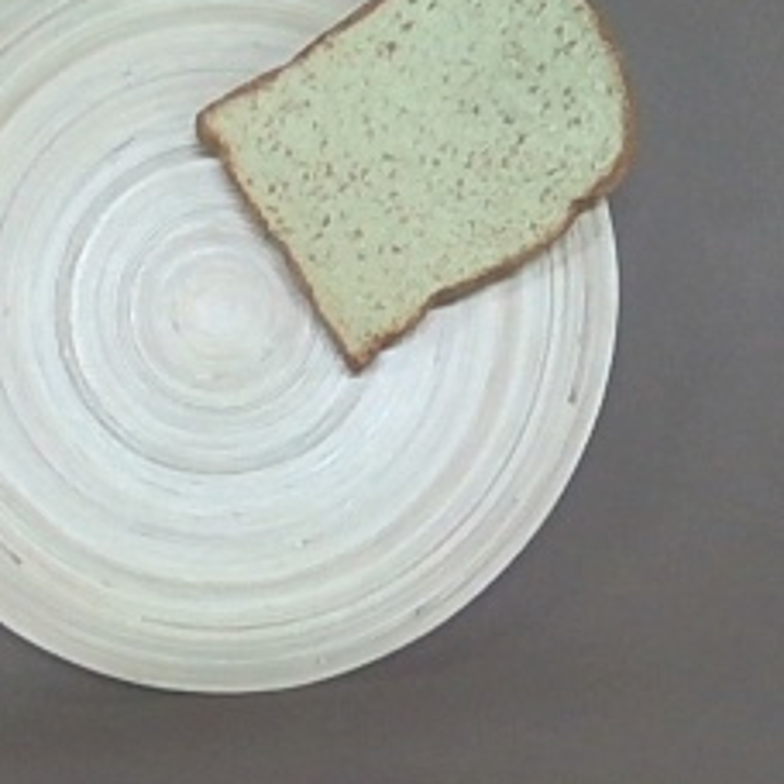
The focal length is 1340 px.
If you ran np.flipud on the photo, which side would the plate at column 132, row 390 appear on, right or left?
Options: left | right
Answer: left
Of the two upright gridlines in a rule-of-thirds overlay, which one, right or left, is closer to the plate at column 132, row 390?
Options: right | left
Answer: left
